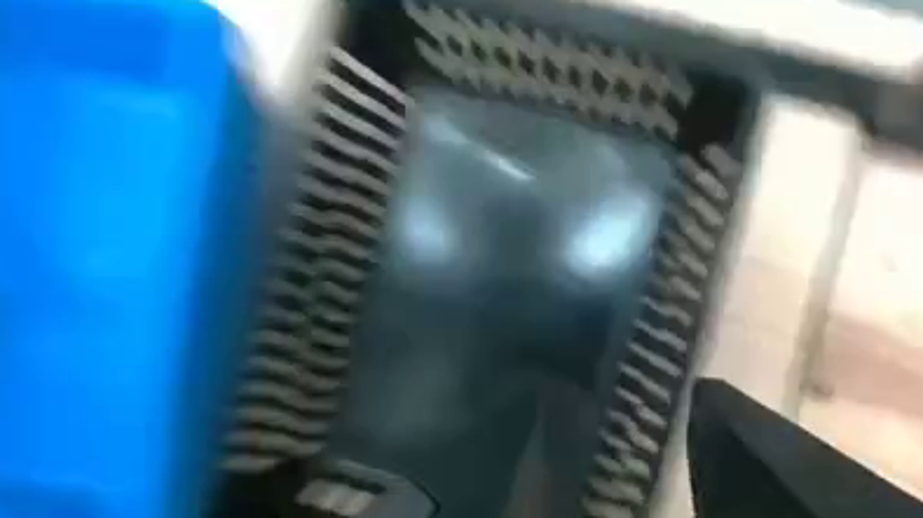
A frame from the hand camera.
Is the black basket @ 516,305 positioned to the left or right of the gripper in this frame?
left
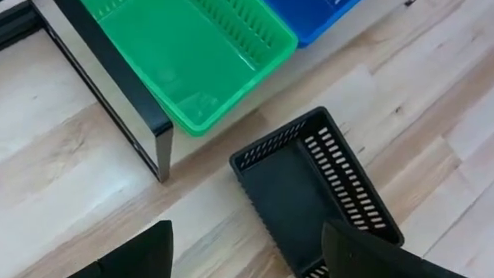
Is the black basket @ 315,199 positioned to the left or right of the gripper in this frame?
right
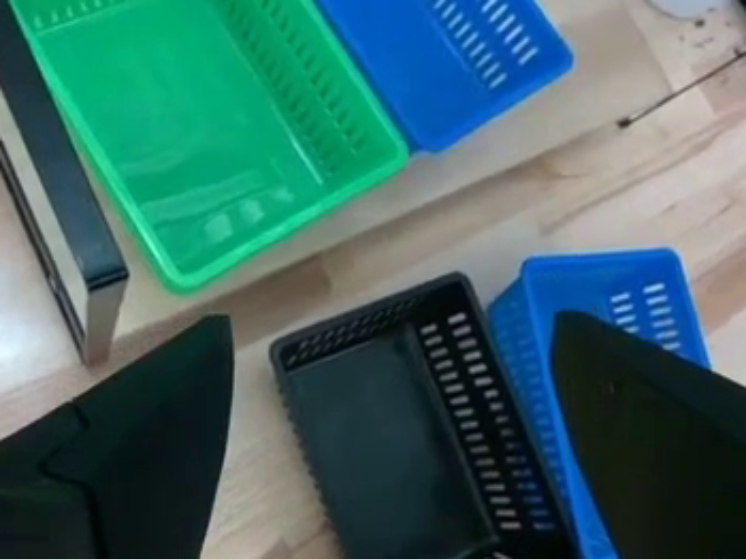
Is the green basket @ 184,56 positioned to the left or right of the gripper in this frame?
left
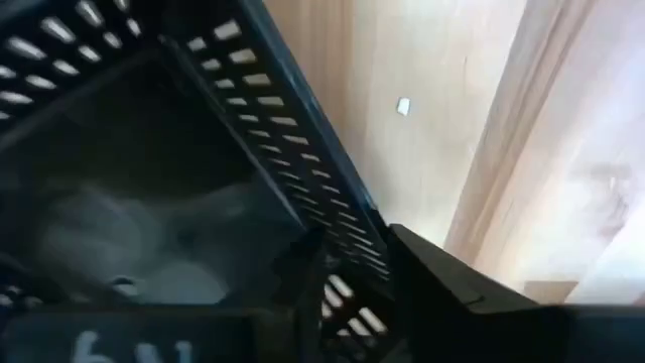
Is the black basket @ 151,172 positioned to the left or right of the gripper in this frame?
left
